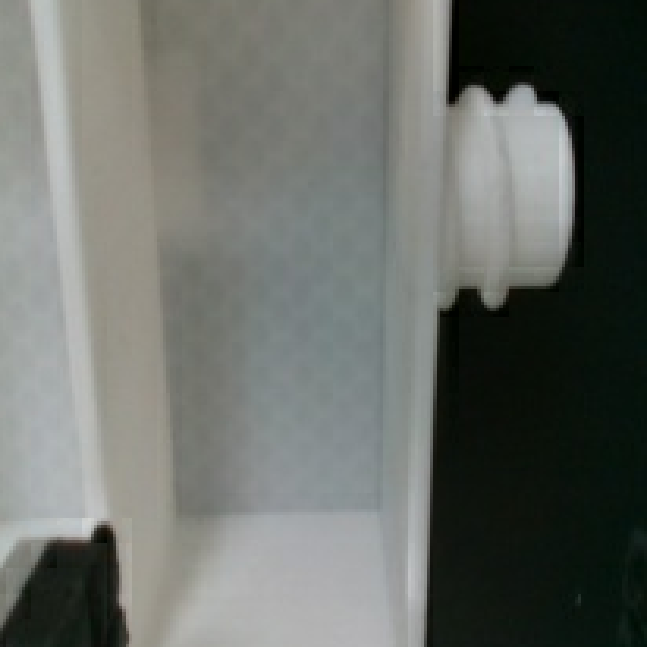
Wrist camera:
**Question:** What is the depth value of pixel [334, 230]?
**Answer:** 12.7 cm

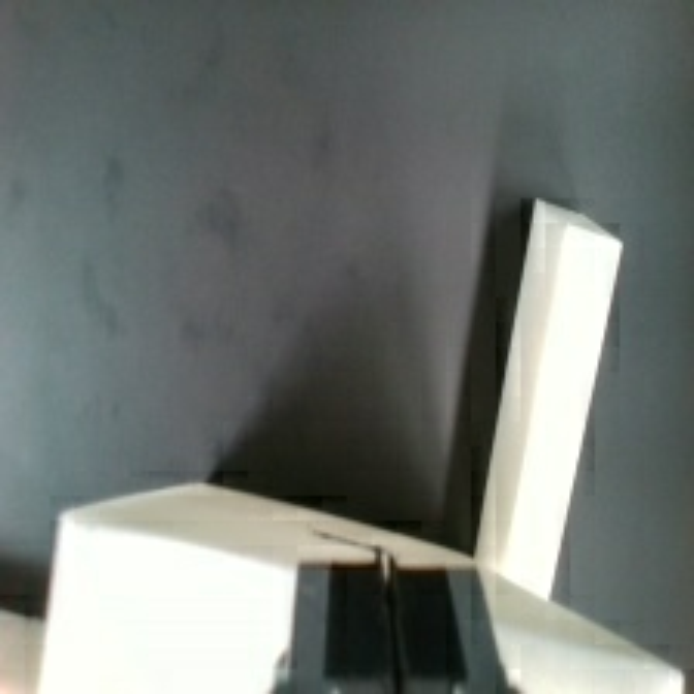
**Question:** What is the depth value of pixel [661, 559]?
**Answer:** 23.4 cm

